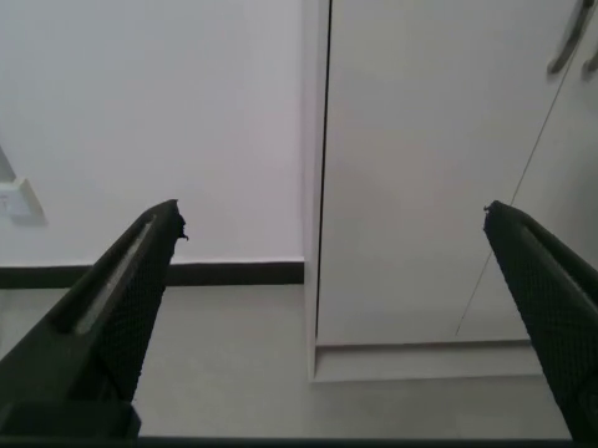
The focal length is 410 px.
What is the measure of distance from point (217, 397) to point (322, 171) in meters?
0.460

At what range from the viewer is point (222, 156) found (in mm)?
662

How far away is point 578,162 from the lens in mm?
427

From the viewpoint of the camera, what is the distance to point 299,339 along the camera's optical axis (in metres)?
0.755

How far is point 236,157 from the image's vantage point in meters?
0.664

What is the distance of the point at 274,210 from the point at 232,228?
88 mm

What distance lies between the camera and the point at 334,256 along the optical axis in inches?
19.44

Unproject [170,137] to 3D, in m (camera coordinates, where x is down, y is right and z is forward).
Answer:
(-0.136, -0.203, 0.640)

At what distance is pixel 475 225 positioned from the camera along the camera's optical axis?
0.475m

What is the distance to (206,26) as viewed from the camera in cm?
54.9

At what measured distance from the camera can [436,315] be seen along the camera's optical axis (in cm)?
58.4

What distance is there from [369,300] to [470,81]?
1.002 feet

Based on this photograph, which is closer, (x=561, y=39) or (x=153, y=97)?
(x=561, y=39)

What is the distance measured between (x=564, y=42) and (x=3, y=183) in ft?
2.572

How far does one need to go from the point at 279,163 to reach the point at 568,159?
0.404m

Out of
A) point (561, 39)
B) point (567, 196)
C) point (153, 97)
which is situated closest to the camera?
point (561, 39)

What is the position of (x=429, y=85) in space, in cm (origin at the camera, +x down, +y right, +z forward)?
(-12.5, 11.7, 36.6)

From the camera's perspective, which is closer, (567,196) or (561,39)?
(561,39)

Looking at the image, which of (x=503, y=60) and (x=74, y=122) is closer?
(x=503, y=60)

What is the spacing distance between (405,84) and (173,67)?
0.360m

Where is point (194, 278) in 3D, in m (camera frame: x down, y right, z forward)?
(0.109, -0.209, 0.815)

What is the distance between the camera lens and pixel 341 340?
1.995 ft

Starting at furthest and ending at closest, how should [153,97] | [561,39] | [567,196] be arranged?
[153,97] > [567,196] > [561,39]
